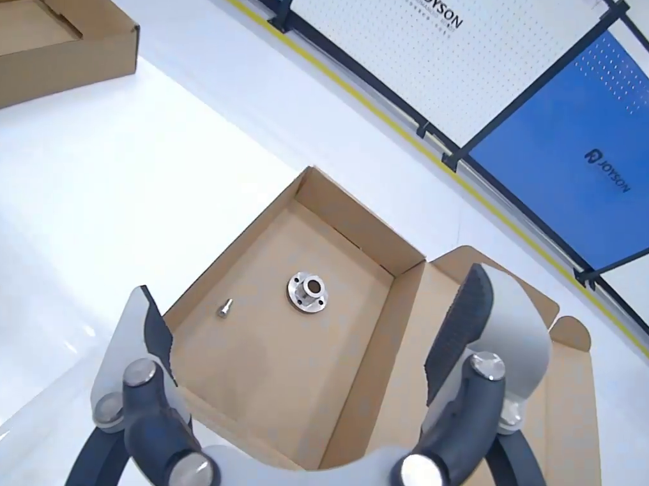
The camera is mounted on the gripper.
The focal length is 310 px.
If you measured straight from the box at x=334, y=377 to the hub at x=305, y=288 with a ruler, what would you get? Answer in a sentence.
Going straight from the box to the hub covers 10.4 cm.
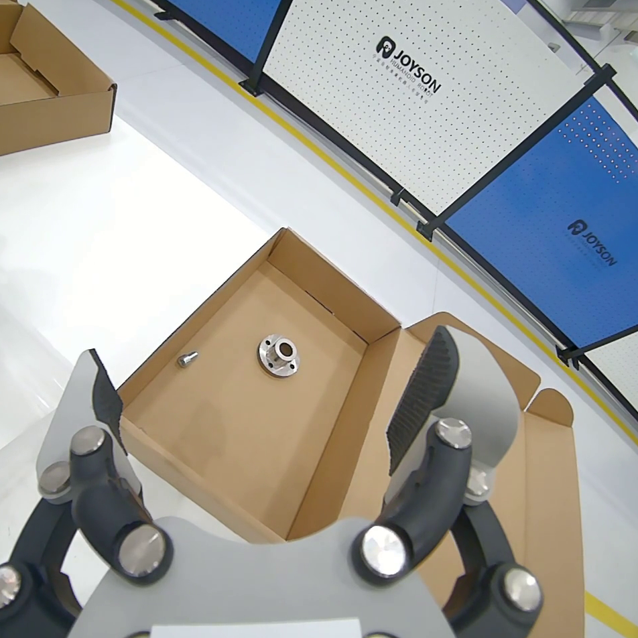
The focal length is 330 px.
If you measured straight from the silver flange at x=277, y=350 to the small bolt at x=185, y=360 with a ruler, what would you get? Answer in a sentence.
Going straight from the silver flange to the small bolt covers 10.4 cm.
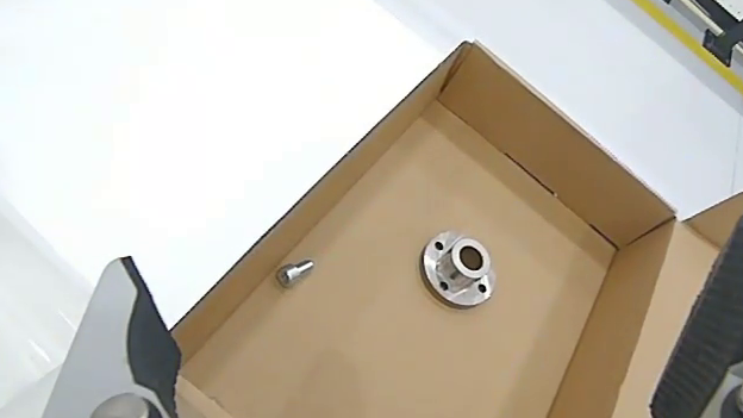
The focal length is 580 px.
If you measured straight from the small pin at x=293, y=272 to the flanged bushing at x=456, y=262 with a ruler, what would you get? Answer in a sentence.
Going straight from the small pin to the flanged bushing covers 10.1 cm.
